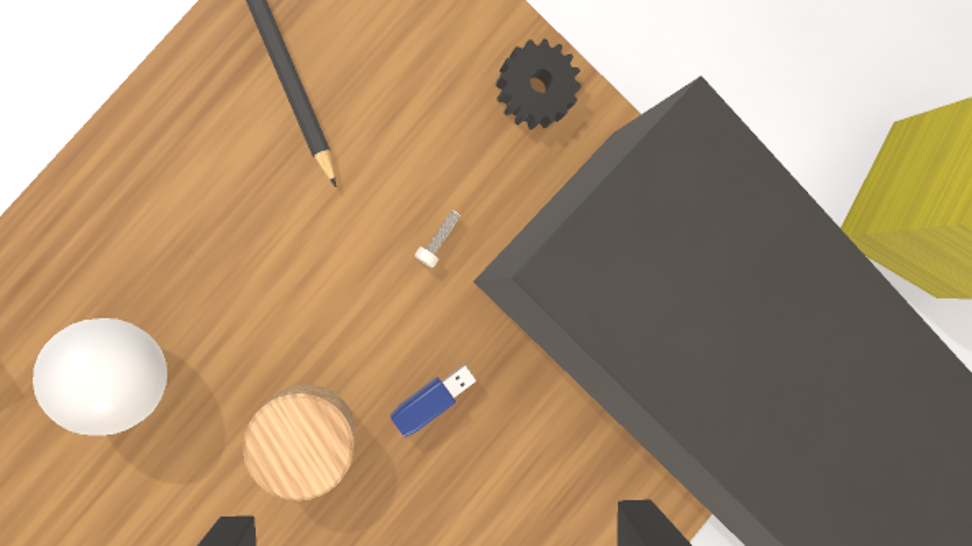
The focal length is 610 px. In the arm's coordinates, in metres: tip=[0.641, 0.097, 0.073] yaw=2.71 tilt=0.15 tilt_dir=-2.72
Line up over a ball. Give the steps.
Ball: at (99, 376)
Spot straight below the gripper: (409, 430)
Gap right in the image ≈ -0.105 m
Gap up in the image ≈ 0.031 m
Image right, in the arm's axes = (cos(yaw), sin(yaw)) = (cos(2.71), sin(2.71)) = (-0.908, 0.418)
Image up, in the arm's axes = (-sin(yaw), cos(yaw)) = (-0.418, -0.908)
Move = gap right * image right + gap up * image up = -0.105 * (-0.908, 0.418) + 0.031 * (-0.418, -0.908) = (0.082, -0.072) m
Target = tip + move = (0.641, 0.097) + (0.082, -0.072) = (0.723, 0.025) m
Length of the move = sqrt(0.082^2 + (-0.072)^2) = 0.109 m
Lined up already (within 0.02 m)? 0.109 >= 0.02, so no
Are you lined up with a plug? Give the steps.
Plug: at (430, 400)
Spot straight below the gripper: (409, 430)
Gap right in the image ≈ 0.009 m
Gap up in the image ≈ 0.012 m
Image right, in the arm's axes = (cos(yaw), sin(yaw)) = (cos(2.71), sin(2.71)) = (-0.908, 0.418)
Image up, in the arm's axes = (-sin(yaw), cos(yaw)) = (-0.418, -0.908)
Move = gap right * image right + gap up * image up = 0.009 * (-0.908, 0.418) + 0.012 * (-0.418, -0.908) = (-0.013, -0.007) m
Target = tip + move = (0.641, 0.097) + (-0.013, -0.007) = (0.628, 0.090) m
Length of the move = sqrt((-0.013)^2 + (-0.007)^2) = 0.015 m
Lined up (within 0.02 m)? 0.015 < 0.02, so yes
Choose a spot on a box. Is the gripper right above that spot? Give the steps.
Box: at (754, 358)
Spot straight below the gripper: (409, 430)
Gap right in the image ≈ 0.111 m
Gap up in the image ≈ 0.031 m
Image right, in the arm's axes = (cos(yaw), sin(yaw)) = (cos(2.71), sin(2.71)) = (-0.908, 0.418)
Image up, in the arm's axes = (-sin(yaw), cos(yaw)) = (-0.418, -0.908)
Move = gap right * image right + gap up * image up = 0.111 * (-0.908, 0.418) + 0.031 * (-0.418, -0.908) = (-0.114, 0.018) m
Target = tip + move = (0.641, 0.097) + (-0.114, 0.018) = (0.527, 0.115) m
Length of the move = sqrt((-0.114)^2 + 0.018^2) = 0.115 m
Lined up (within 0.02 m)? 0.115 >= 0.02, so no
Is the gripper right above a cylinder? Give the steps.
Cylinder: at (300, 443)
Spot straight below the gripper: (409, 430)
Gap right in the image ≈ -0.041 m
Gap up in the image ≈ 0.001 m
Image right, in the arm's axes = (cos(yaw), sin(yaw)) = (cos(2.71), sin(2.71)) = (-0.908, 0.418)
Image up, in the arm's axes = (-sin(yaw), cos(yaw)) = (-0.418, -0.908)
Move = gap right * image right + gap up * image up = -0.041 * (-0.908, 0.418) + 0.001 * (-0.418, -0.908) = (0.037, -0.018) m
Target = tip + move = (0.641, 0.097) + (0.037, -0.018) = (0.678, 0.079) m
Length of the move = sqrt(0.037^2 + (-0.018)^2) = 0.041 m
Lined up (within 0.02 m)? 0.041 >= 0.02, so no
